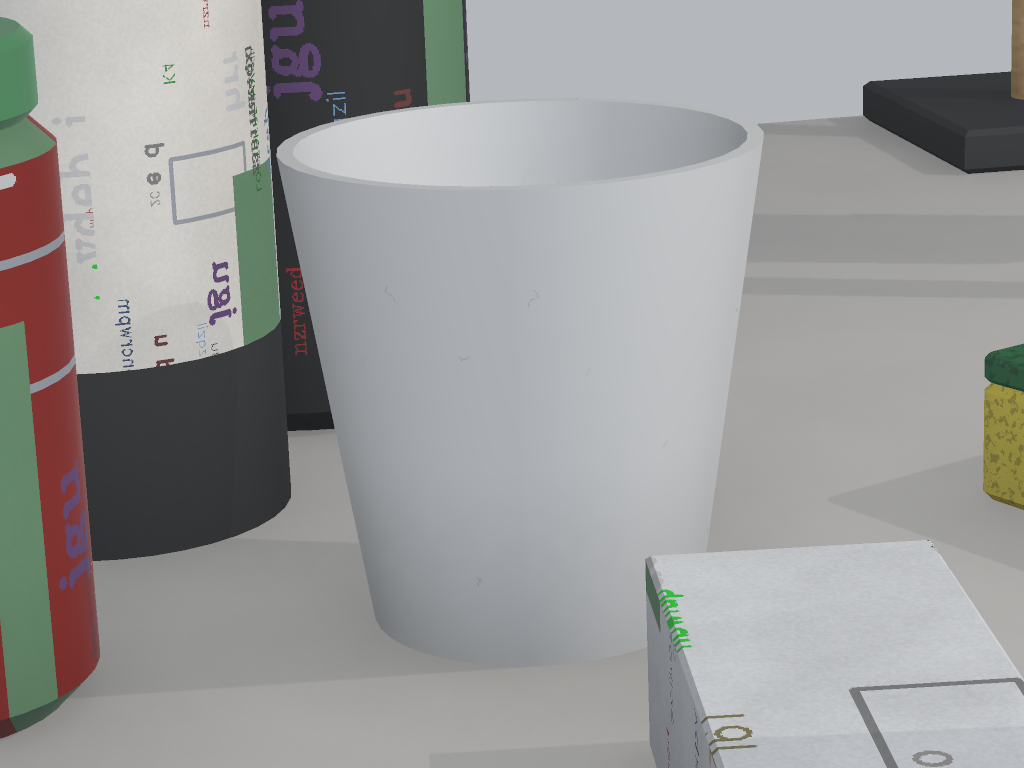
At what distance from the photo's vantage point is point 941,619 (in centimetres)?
40.0

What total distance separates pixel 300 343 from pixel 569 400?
0.169 metres

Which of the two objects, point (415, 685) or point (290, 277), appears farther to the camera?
point (290, 277)

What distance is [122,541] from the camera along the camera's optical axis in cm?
54.4

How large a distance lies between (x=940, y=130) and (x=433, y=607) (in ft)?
1.551

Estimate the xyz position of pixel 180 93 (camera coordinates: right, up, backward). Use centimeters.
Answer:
(-6.6, 5.8, -52.6)

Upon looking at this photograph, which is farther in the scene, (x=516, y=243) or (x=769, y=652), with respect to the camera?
(x=516, y=243)

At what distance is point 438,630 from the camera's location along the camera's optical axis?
48.3 cm

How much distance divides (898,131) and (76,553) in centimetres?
55.0

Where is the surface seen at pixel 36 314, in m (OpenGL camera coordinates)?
(-0.080, 0.012, -0.442)

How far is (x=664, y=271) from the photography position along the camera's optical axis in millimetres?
457

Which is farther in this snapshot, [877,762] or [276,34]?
[276,34]

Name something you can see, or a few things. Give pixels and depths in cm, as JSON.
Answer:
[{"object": "cup", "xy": [525, 355], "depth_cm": 45.5}]

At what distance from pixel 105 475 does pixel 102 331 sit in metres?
0.030

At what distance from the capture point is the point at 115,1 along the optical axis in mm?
515

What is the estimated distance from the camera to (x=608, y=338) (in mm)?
456

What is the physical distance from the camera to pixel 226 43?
1.750 feet

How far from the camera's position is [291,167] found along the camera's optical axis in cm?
46.8
